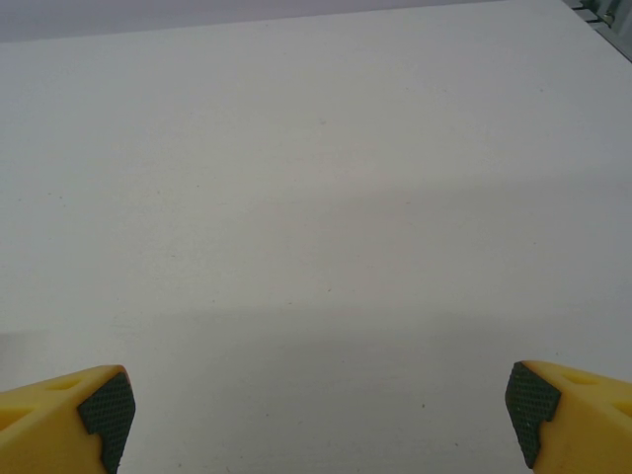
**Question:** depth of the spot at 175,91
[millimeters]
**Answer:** 290

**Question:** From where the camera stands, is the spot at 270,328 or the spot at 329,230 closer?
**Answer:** spot at 270,328

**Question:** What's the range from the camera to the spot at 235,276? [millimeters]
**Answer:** 181

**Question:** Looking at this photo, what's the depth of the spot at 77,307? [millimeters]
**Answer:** 176

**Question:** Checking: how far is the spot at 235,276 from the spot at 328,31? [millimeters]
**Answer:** 246

